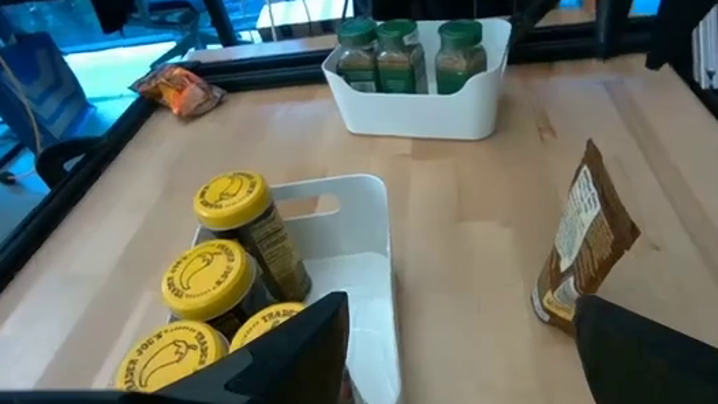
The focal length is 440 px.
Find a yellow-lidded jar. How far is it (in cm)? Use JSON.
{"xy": [235, 208], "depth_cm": 27.7}
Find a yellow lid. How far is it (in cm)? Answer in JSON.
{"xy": [183, 347], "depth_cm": 20.6}
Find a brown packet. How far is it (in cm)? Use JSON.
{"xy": [599, 232], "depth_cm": 24.3}
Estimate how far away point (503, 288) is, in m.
0.349
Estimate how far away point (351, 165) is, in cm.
48.7
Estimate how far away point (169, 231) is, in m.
0.446
